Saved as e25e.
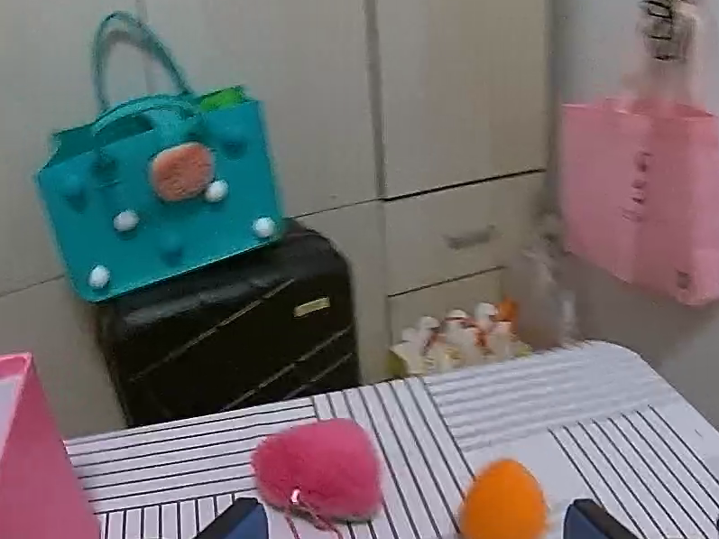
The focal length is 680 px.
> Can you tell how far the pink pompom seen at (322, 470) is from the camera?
31.2 cm
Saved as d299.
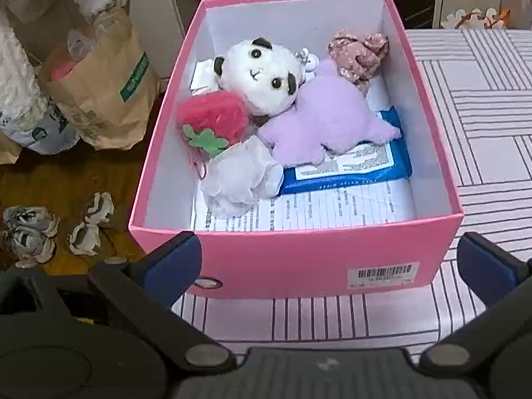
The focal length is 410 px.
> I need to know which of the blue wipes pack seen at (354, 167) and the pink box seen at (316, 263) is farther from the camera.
The blue wipes pack
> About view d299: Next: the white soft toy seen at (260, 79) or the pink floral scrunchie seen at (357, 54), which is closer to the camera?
The white soft toy
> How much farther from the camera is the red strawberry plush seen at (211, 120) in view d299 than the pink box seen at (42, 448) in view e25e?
7.4 cm
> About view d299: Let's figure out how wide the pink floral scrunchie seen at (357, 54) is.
6.0 cm
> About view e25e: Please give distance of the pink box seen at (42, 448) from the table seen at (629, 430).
31.3 cm
